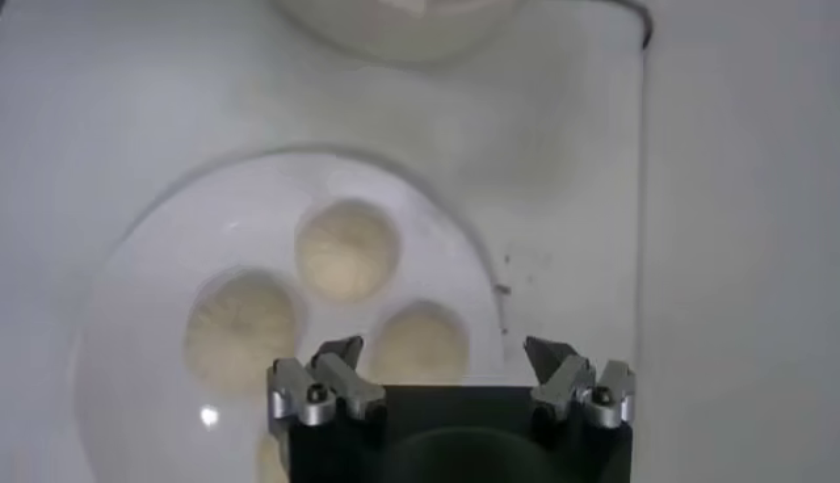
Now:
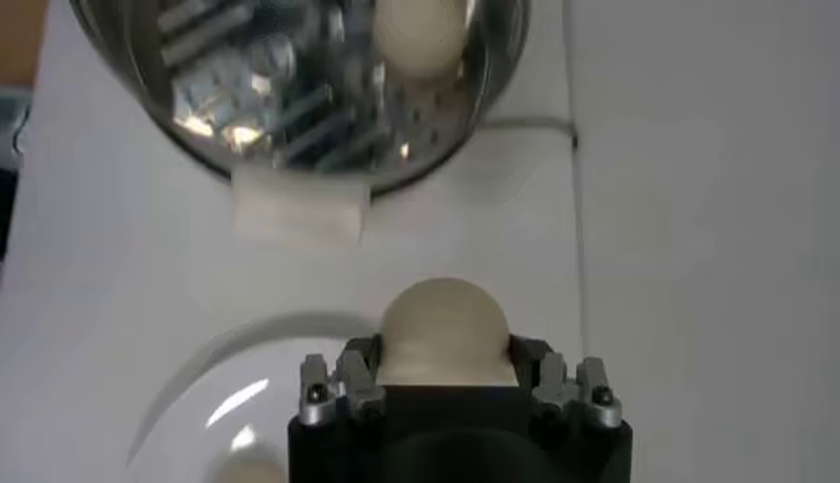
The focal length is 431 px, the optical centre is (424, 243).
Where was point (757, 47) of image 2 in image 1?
out of view
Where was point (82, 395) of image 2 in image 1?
[83, 135]
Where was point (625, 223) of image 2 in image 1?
[765, 41]
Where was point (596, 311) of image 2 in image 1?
[705, 158]
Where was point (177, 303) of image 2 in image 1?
[210, 56]
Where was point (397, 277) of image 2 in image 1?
[471, 83]
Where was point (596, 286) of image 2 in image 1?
[708, 129]
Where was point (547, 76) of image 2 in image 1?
out of view
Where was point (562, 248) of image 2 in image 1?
[664, 95]
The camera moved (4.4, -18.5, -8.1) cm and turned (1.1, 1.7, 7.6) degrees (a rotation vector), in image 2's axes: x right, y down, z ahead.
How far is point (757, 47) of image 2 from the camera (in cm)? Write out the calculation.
Same point in image 1: out of view, so can't triangulate
Estimated depth ≈ 39.3 cm
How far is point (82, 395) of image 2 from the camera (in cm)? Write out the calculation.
Same point in image 1: (83, 135)
Lens distortion: small
Without the rotation = (83, 135) rotated by (-1.1, -1.7, -7.6) degrees = (52, 189)
Disparity in y = 189 - 395 = -206 px
Pixels from centre = 189 - 243 = -54 px
Depth = (focal length · move down - pixels from centre · move ahead) / disparity = (431 · (-18.5) - (-54) · (-8.1)) / (-206) = (-7973.5 - 437.4) / (-206) = -8410.9 / (-206) = 40.8 cm
